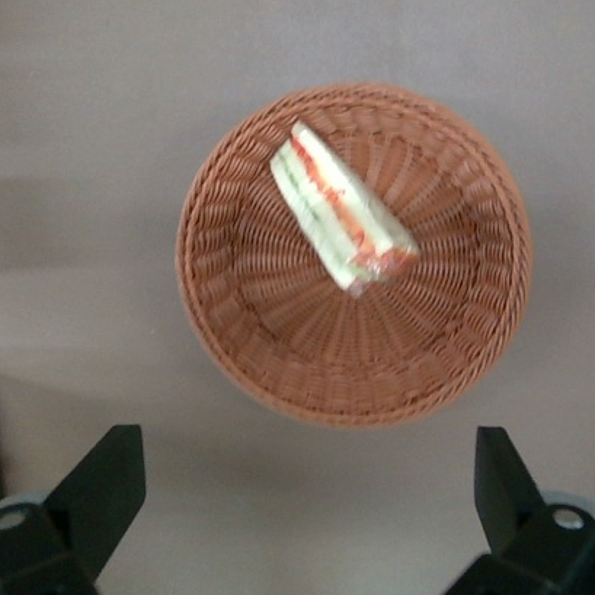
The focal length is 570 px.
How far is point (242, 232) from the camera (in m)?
0.51
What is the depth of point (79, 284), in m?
0.54
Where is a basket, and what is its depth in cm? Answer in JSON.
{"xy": [236, 333], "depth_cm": 50.6}
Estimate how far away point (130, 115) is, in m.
0.50
